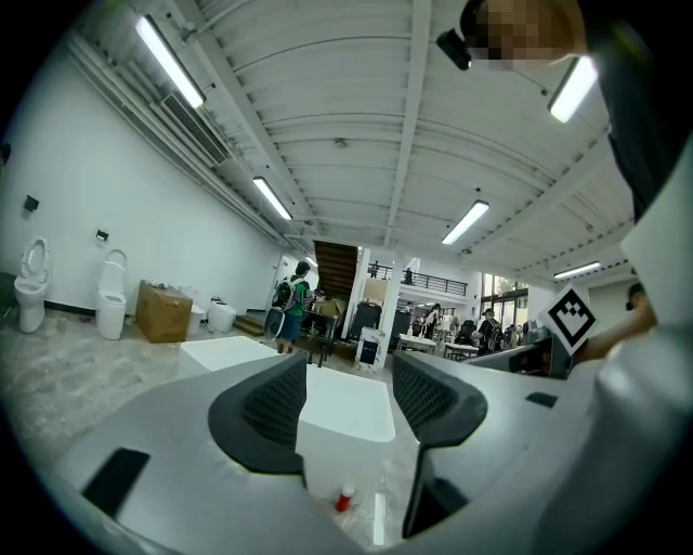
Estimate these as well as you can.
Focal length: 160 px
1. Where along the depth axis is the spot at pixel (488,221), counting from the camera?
Approximately 2.15 m.
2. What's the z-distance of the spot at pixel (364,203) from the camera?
Approximately 2.71 m.
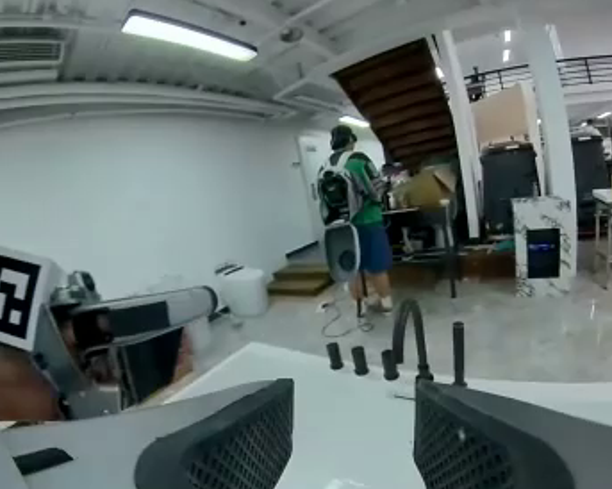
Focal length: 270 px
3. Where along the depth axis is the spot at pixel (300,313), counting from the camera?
Approximately 2.84 m.
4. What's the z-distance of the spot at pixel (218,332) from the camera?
Approximately 2.80 m.
